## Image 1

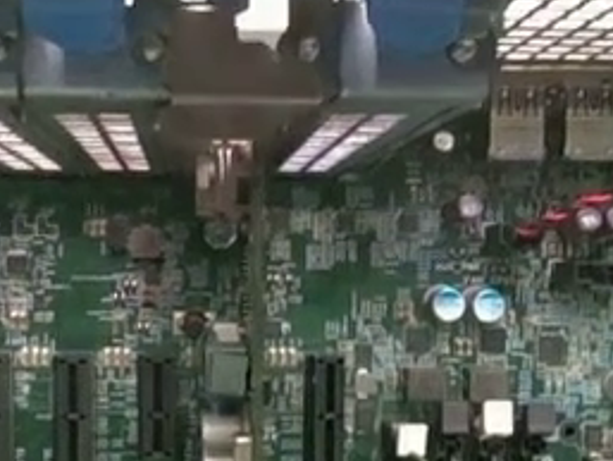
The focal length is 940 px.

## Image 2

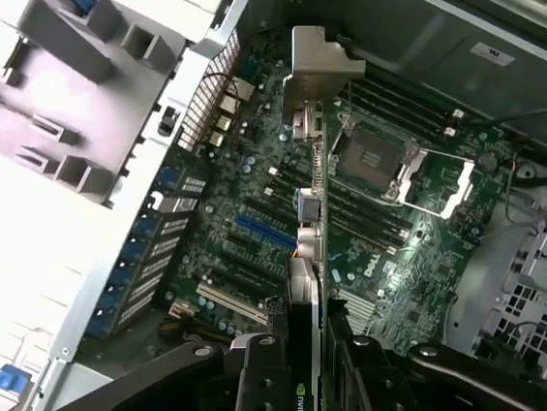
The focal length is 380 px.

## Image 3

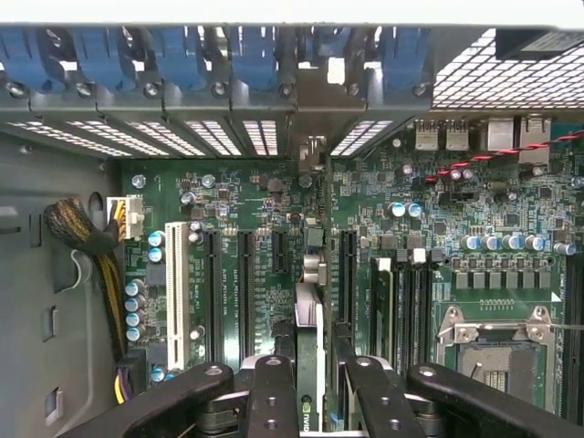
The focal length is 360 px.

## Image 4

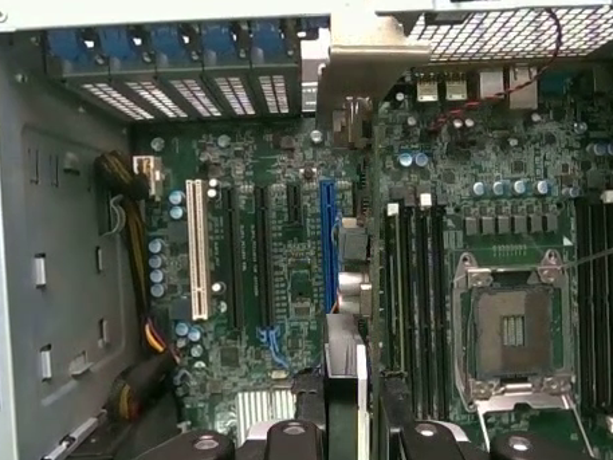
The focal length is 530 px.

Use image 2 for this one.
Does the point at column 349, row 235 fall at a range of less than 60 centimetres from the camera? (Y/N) Y
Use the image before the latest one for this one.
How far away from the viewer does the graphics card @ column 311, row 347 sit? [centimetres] 13.3
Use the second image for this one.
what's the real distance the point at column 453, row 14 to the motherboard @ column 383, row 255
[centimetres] 23.5
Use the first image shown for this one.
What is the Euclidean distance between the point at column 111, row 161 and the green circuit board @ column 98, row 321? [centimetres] 4.9
